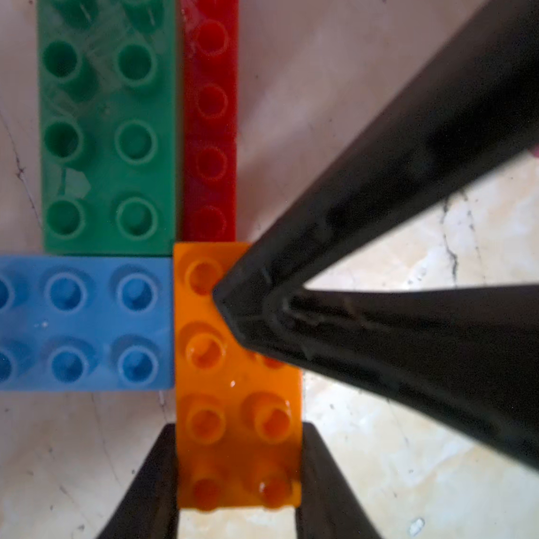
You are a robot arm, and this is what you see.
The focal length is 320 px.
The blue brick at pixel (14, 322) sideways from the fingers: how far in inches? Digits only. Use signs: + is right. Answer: -2.0
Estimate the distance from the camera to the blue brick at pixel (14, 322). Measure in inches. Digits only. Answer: 2.9
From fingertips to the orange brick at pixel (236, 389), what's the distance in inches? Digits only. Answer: 1.1
